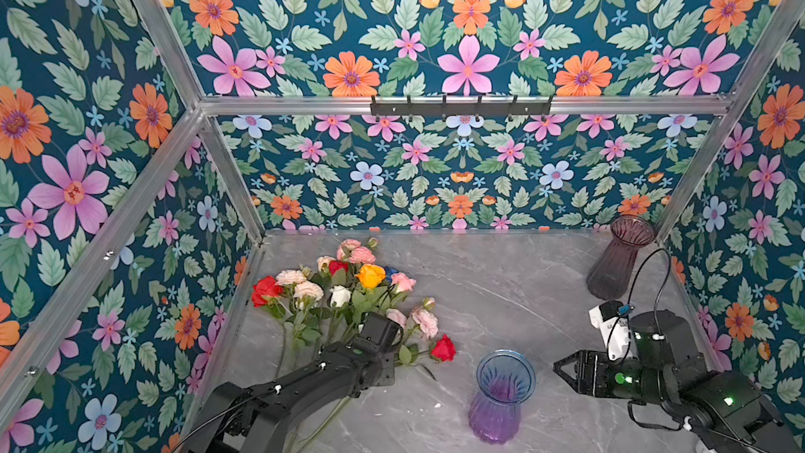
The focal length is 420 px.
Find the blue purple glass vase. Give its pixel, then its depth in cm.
(507, 378), 77.0 cm
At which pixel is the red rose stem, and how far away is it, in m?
(443, 350), 0.945 m
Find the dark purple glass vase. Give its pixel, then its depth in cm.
(609, 277), 106.2 cm
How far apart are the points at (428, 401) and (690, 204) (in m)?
0.87
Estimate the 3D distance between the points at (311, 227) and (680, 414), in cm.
104.7
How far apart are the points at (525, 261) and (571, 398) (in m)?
0.39
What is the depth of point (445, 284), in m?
1.11
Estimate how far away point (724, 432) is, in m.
0.46
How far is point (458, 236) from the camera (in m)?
1.22
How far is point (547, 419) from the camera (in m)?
0.89
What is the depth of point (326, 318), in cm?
103.6
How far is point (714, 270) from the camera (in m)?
1.04
